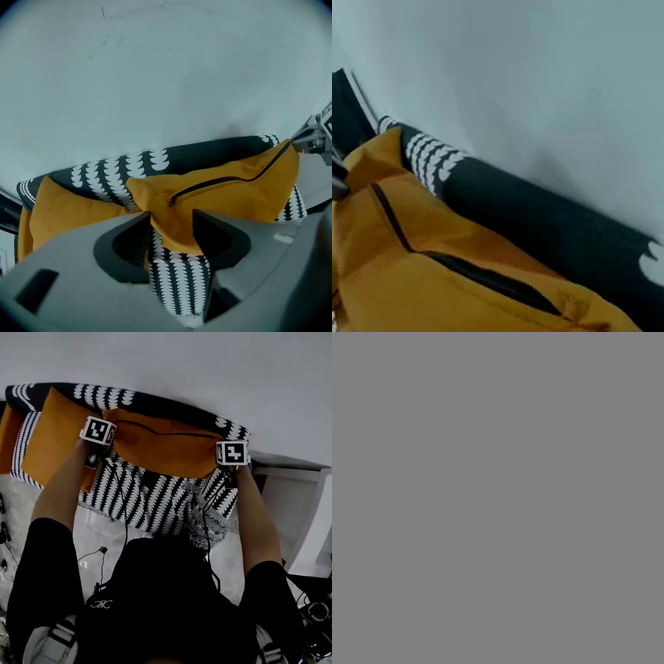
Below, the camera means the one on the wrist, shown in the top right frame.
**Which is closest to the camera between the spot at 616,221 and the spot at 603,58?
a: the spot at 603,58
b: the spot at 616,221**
a: the spot at 603,58

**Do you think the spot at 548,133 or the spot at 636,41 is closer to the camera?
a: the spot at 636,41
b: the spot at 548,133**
a: the spot at 636,41

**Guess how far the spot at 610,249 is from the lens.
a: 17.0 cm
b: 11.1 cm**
a: 17.0 cm

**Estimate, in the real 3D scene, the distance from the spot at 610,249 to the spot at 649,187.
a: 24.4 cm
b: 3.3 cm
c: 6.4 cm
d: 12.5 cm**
c: 6.4 cm

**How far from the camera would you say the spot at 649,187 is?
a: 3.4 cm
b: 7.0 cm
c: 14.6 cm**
c: 14.6 cm

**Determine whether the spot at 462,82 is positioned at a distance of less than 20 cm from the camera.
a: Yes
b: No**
b: No

